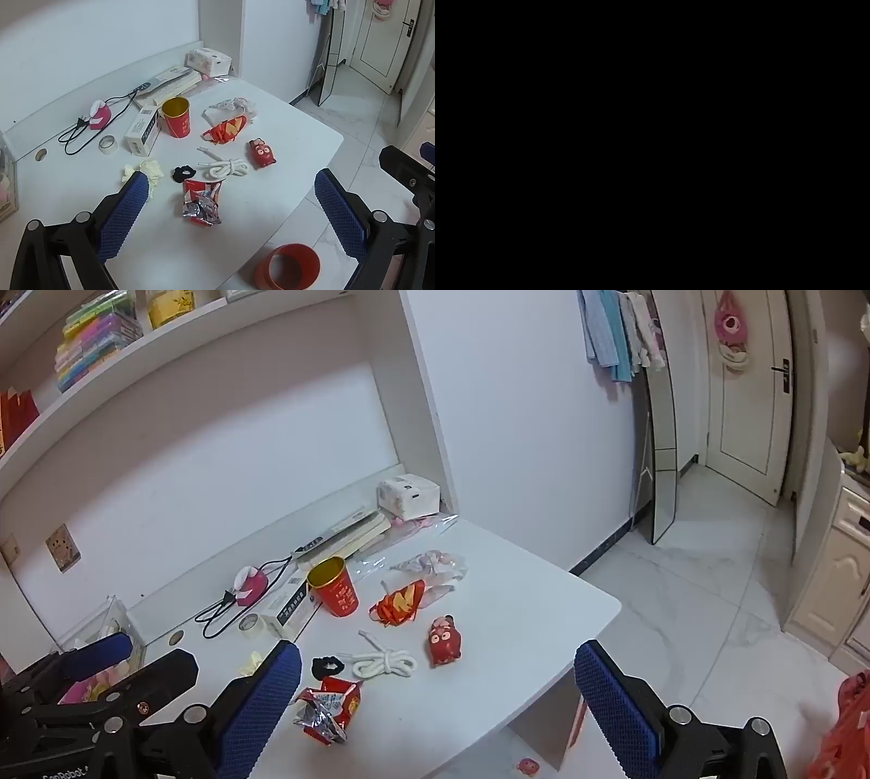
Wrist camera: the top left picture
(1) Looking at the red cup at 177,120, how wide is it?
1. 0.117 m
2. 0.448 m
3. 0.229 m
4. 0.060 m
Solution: 4
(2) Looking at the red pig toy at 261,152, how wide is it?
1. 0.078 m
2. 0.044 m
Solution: 2
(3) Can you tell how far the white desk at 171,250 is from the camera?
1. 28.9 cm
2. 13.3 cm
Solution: 1
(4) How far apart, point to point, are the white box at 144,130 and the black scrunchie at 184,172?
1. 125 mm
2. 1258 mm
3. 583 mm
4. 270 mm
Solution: 1
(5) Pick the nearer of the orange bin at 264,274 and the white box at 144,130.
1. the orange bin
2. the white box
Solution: 2
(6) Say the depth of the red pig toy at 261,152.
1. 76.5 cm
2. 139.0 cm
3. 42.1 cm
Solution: 3
